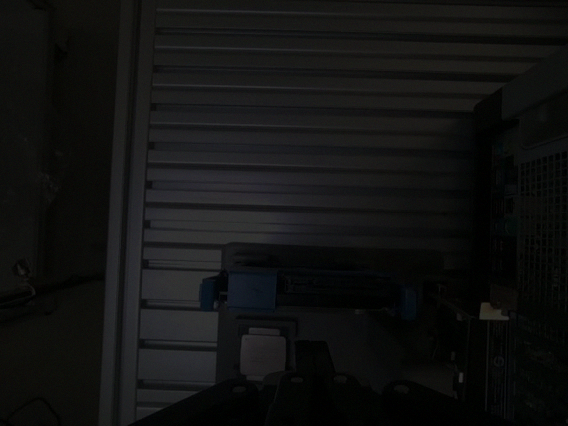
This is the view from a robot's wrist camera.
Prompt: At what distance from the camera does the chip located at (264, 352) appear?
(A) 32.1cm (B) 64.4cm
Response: A

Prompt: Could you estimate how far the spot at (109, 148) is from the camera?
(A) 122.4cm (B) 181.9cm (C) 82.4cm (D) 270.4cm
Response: A

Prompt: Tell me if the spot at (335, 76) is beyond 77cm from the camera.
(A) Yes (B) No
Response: B

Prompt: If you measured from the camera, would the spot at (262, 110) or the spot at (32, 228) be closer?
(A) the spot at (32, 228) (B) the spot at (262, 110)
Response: B

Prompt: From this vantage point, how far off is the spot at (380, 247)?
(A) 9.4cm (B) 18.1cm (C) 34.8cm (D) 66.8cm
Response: C

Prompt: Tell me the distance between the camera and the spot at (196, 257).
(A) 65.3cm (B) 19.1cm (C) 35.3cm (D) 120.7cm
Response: C

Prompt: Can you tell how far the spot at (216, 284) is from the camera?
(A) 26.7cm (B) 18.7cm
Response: B

